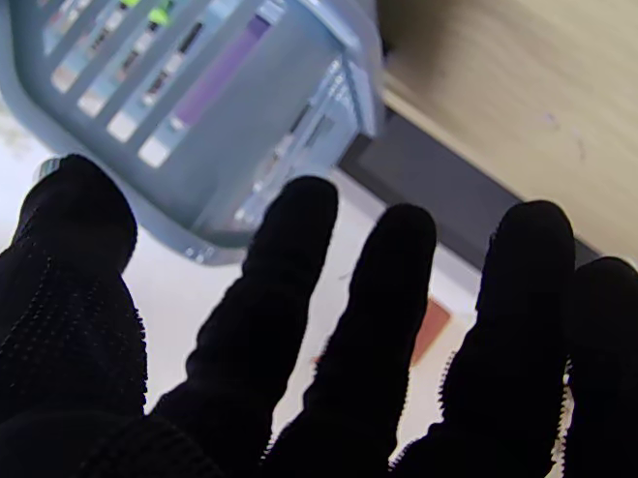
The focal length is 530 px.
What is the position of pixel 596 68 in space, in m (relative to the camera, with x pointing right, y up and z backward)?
(0.135, 0.083, -0.259)

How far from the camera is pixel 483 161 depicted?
54.5 centimetres

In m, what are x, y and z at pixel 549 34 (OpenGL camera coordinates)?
(0.113, 0.101, -0.260)

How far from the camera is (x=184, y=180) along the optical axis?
243 millimetres

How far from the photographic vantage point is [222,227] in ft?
0.864

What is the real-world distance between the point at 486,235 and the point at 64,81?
0.489 m

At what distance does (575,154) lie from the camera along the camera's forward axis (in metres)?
0.372

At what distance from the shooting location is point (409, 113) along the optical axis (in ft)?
1.948

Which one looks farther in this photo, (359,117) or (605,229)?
(605,229)

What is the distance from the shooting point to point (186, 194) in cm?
24.3

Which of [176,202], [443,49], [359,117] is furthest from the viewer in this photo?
[359,117]

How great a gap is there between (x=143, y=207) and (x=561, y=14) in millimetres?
208

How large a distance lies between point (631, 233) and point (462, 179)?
217 millimetres

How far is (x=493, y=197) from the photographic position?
0.616 meters

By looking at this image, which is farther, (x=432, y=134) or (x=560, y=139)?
(x=432, y=134)

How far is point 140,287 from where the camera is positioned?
71.1cm

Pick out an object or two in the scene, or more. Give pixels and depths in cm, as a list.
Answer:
- basket (234, 74): 24.4 cm

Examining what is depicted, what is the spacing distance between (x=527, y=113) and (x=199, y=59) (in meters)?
0.234
